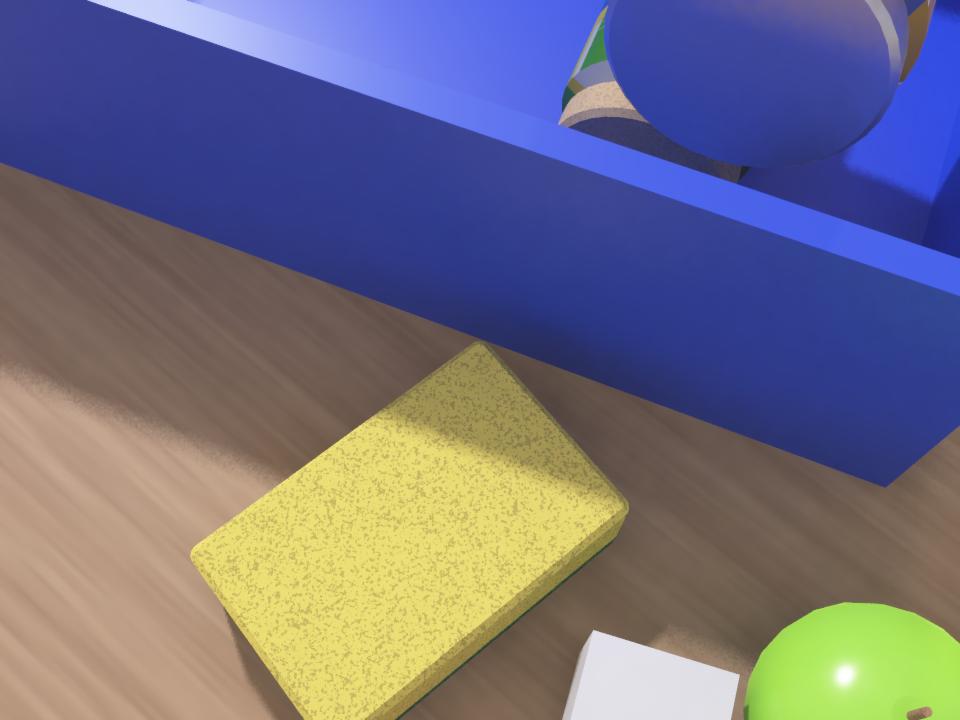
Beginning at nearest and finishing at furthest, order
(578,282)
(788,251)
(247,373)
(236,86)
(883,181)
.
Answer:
(788,251), (236,86), (578,282), (247,373), (883,181)

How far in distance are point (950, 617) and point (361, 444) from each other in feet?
0.631

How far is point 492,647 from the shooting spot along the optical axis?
338mm

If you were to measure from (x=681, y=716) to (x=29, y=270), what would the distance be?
268mm

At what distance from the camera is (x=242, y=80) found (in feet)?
0.956

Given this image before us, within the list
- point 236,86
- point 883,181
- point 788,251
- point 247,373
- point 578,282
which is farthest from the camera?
point 883,181

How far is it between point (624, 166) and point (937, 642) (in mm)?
149

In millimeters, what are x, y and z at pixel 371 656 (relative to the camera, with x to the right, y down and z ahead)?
(-30, 82, 301)

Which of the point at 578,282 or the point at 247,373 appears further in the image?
the point at 247,373

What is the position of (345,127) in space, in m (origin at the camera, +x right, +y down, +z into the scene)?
(-0.036, -0.062, 0.292)

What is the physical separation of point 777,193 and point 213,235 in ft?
0.676

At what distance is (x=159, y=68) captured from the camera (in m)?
0.302

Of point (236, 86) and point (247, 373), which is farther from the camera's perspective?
point (247, 373)

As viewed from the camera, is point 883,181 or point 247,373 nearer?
point 247,373

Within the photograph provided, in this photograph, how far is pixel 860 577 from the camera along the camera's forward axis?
1.141 ft

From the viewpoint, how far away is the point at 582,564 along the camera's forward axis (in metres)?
0.343

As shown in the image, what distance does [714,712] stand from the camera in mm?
291

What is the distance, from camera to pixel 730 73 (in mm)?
281

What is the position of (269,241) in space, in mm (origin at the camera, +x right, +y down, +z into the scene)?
(-73, -41, 376)

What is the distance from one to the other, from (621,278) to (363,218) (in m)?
0.083

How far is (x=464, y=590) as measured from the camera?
1.012 feet

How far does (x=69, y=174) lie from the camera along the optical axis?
392 mm

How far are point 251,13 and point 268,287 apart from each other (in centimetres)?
12.2
